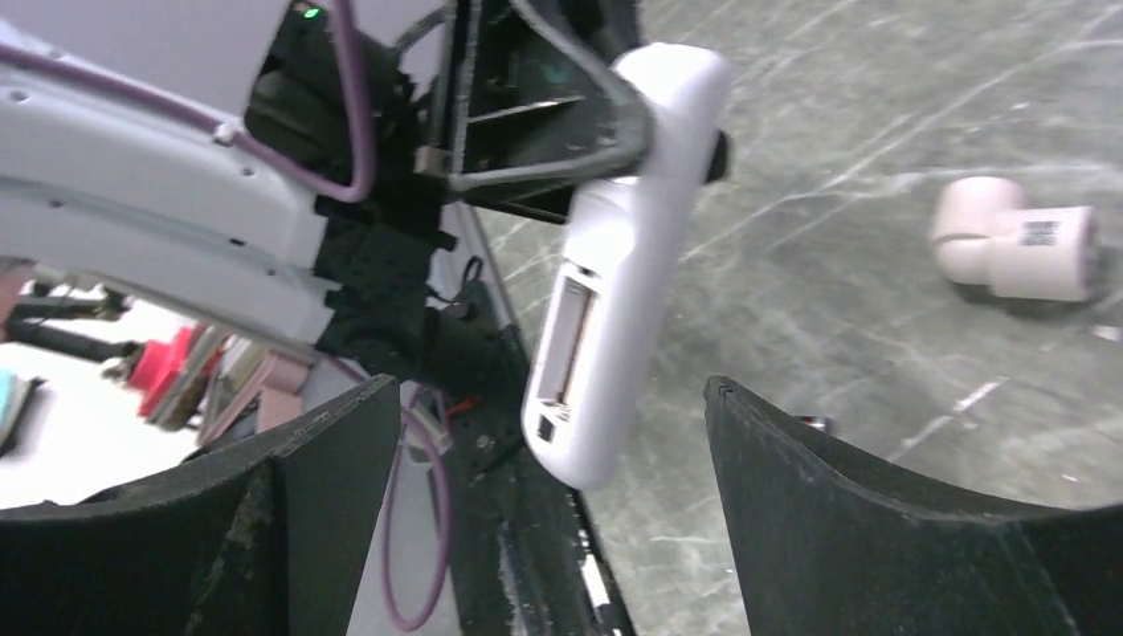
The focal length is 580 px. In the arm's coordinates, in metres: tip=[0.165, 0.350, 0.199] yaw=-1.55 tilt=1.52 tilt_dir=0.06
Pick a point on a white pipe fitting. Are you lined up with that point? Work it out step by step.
White pipe fitting: pixel (1015, 245)
Spot straight below the gripper: (829, 539)
Gap right in the image ≈ 0.114 m
Gap up in the image ≈ 0.085 m
Image right, in the arm's axes = (cos(yaw), sin(yaw)) = (cos(-1.55), sin(-1.55)) = (0.021, -1.000)
Image up, in the arm's axes = (-sin(yaw), cos(yaw)) = (1.000, 0.021)
Move = gap right × image right + gap up × image up = 0.114 × (0.021, -1.000) + 0.085 × (1.000, 0.021) = (0.087, -0.112) m
Goal = tip + move = (0.165, 0.350) + (0.087, -0.112) = (0.252, 0.238) m
Distance to move = √(0.087² + (-0.112)²) = 0.142 m
Lined up (within 0.02 m)? 0.142 ≥ 0.02, so no
